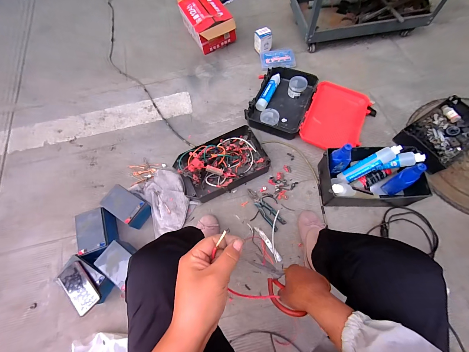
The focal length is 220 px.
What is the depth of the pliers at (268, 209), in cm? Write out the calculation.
Edge pixels: (249, 188), (281, 224)
True size across the view ~ 18.5 cm
Size in pixels = sqrt((281 - 249)**2 + (224 - 188)**2) = 48 px
Distance from the camera = focal length * true size / size in pixels = 220 * 18.5 / 48 = 84.8 cm
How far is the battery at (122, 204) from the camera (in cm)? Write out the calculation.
Edge pixels: (107, 193), (146, 221)
True size across the view ~ 18.0 cm
Size in pixels = sqrt((146 - 107)**2 + (221 - 193)**2) = 48 px
Distance from the camera = focal length * true size / size in pixels = 220 * 18.0 / 48 = 82.5 cm
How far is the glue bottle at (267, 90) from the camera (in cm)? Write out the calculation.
Edge pixels: (278, 73), (258, 110)
True size across the view ~ 20.6 cm
Size in pixels = sqrt((278 - 258)**2 + (110 - 73)**2) = 42 px
Distance from the camera = focal length * true size / size in pixels = 220 * 20.6 / 42 = 107.9 cm
